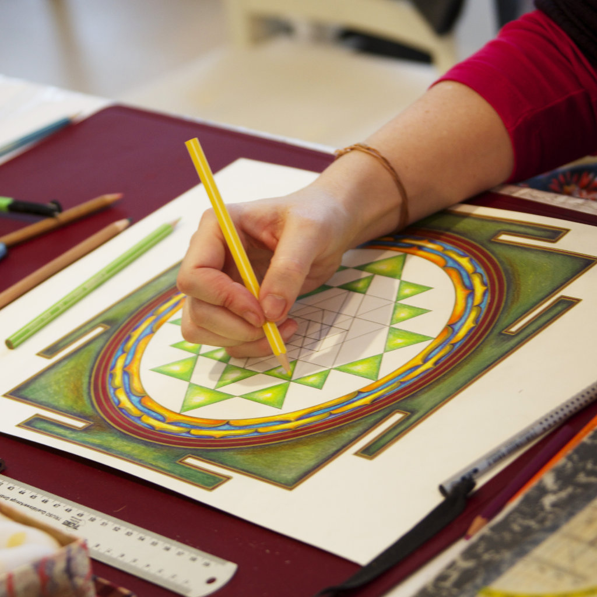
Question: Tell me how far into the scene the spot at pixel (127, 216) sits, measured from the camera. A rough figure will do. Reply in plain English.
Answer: About 88 cm.

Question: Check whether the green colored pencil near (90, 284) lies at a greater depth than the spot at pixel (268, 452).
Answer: Yep.

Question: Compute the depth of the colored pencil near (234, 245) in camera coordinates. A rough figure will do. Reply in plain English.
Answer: Close to 70 cm.

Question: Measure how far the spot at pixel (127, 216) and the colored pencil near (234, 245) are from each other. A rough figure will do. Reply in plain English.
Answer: About 21 cm, straight-line.

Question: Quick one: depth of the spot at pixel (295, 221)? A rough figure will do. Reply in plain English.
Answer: 71 cm or so.

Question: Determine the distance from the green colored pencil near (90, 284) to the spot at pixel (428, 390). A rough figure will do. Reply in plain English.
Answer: Straight line: 27 cm.

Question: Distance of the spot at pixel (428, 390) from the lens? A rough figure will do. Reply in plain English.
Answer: Maybe 65 cm.

